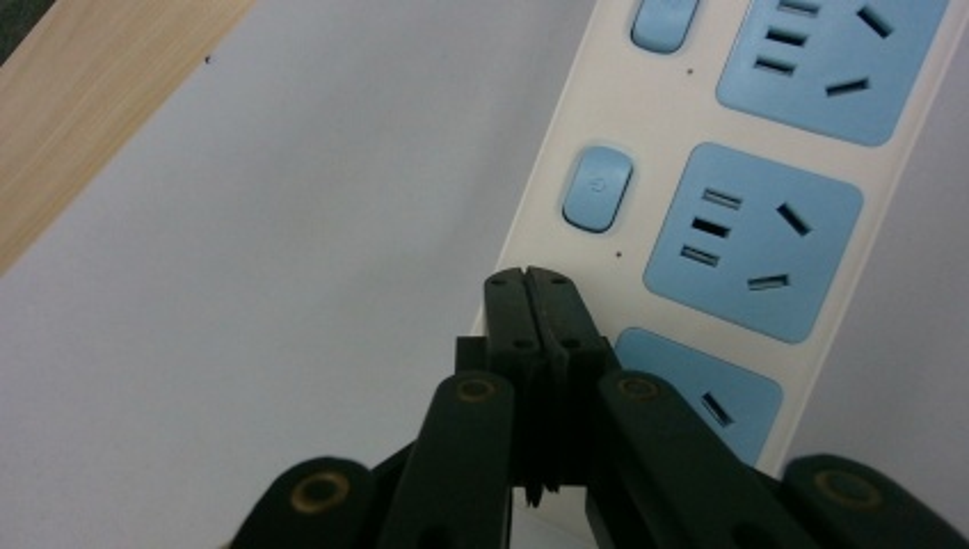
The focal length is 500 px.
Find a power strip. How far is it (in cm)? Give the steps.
Pixel: (746, 106)
Edge pixels: (558, 108), (872, 240)
Size in the image = sqrt((872 - 558)^2 + (240 - 108)^2) = 341 px
True size ≈ 6.9 cm
Distance from the camera = focal length * true size / size in the image = 500 * 6.9 / 341 = 10.1 cm
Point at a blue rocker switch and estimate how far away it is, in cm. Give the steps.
Pixel: (604, 170)
Edge pixels: (582, 229), (611, 149)
Size in the image = sqrt((611 - 582)^2 + (229 - 149)^2) = 85 px
True size ≈ 1.8 cm
Distance from the camera = focal length * true size / size in the image = 500 * 1.8 / 85 = 10.6 cm
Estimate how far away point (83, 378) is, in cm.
17.7
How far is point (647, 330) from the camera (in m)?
0.106
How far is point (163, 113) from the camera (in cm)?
17.5
